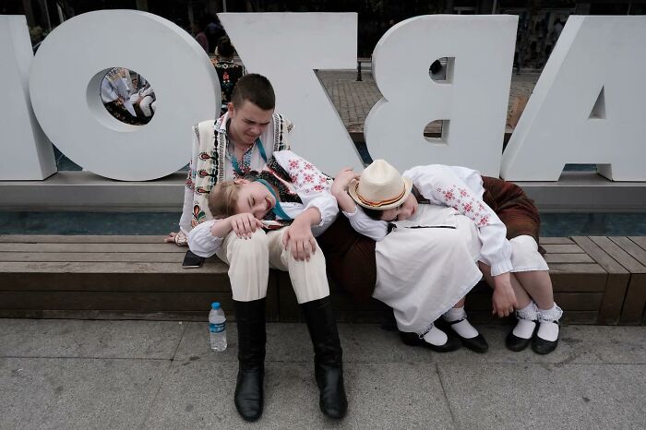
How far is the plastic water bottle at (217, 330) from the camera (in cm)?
270.5
